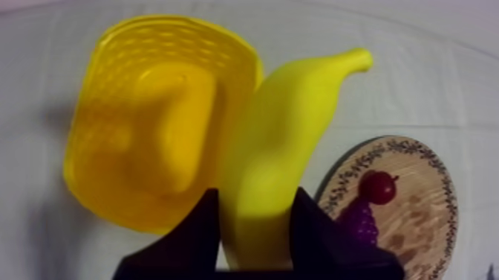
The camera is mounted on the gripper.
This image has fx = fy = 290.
Prompt: From where this photo was taken, how far away is the basket located at x=97, y=142? Roughly is fine. Don't use digits.
Response: thirty-one centimetres

Prompt: How far is the basket located at x=97, y=142 away from the banana located at x=289, y=142? Roughly is fine. Don't use digits.
Response: twenty-nine centimetres

Prompt: What's the camera depth reading for pixel x=67, y=179? Roughly is fine. Don't use digits.
Response: twenty-five centimetres

Prompt: Given pixel x=489, y=96 and the banana located at x=289, y=142, return the one closer to the camera.
Response: the banana located at x=289, y=142

Prompt: What's the as-the-crow-flies distance from pixel x=167, y=204 to pixel x=489, y=96? Roughly is fine. Don't use digits.
Response: seventy-four centimetres

Prompt: Give me the depth of pixel x=120, y=51. Roughly is fine. Don't use digits.
Response: thirty-one centimetres

